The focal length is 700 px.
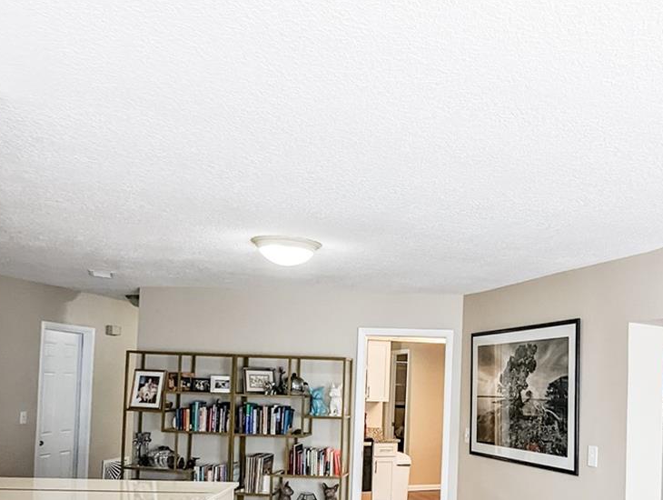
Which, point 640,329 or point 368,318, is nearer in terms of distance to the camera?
point 640,329

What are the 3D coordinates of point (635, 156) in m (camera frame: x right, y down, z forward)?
(1.07, -0.33, 2.40)

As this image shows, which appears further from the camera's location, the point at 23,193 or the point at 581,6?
the point at 23,193

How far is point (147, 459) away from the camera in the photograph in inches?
240

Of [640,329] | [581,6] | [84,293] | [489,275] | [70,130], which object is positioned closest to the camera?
[581,6]

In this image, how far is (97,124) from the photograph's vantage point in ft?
8.36

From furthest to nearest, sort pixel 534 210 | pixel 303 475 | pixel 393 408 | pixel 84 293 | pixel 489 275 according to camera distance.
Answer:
pixel 393 408 > pixel 84 293 > pixel 303 475 > pixel 489 275 > pixel 534 210

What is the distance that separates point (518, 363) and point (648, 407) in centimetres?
132

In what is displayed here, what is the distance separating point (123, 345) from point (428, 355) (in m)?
4.39

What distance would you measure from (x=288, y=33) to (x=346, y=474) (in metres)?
5.01

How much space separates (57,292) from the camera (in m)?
7.04

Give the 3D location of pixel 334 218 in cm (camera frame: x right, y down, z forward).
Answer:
(4, -14, 357)

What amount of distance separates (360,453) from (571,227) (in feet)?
11.6

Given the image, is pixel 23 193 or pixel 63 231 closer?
pixel 23 193

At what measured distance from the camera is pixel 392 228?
12.2ft

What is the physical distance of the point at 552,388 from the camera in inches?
187

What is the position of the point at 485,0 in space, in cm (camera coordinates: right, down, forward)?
(34, -52, 156)

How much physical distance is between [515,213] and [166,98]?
168cm

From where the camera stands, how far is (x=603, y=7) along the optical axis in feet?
5.00

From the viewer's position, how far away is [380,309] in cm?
636

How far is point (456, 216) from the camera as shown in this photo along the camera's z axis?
3.39 meters

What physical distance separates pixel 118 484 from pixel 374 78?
294cm

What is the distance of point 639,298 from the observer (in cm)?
396
